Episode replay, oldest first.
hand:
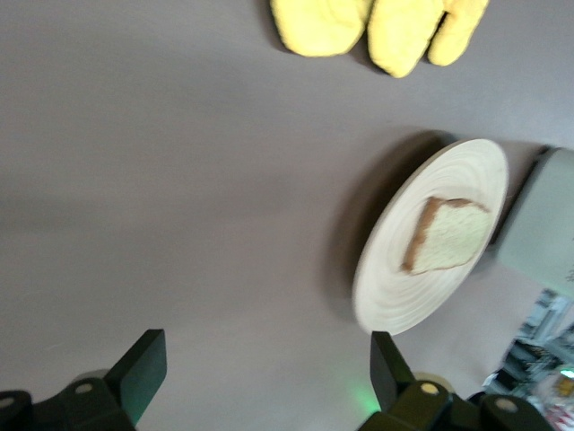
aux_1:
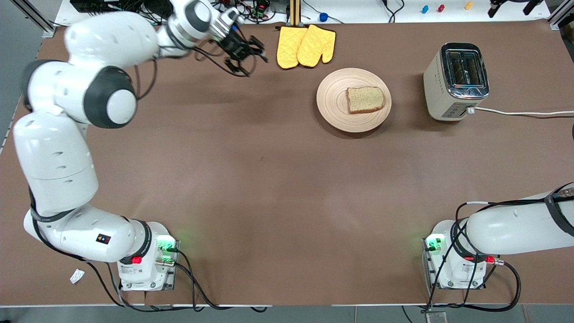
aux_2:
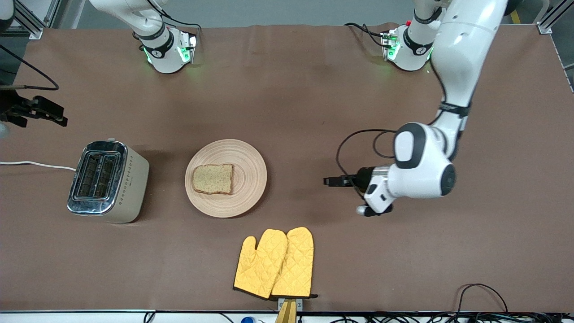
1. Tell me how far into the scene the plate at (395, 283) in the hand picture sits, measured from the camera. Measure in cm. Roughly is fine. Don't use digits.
Forty-nine centimetres
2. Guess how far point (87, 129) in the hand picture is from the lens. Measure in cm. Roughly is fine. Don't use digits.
Twenty-one centimetres
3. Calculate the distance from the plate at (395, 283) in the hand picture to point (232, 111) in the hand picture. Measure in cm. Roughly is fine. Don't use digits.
Thirty-four centimetres
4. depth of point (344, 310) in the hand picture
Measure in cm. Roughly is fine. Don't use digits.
Forty-eight centimetres
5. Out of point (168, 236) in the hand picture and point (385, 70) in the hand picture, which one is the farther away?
Point (385, 70) in the hand picture
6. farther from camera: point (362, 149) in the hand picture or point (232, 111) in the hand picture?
Point (362, 149) in the hand picture
